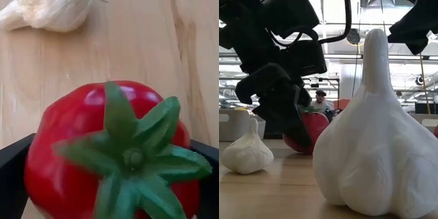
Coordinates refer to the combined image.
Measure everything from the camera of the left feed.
> Straight-line distance, gripper fingertips to the glossy red tomato at <91, 134>? No need to be exact.
2in
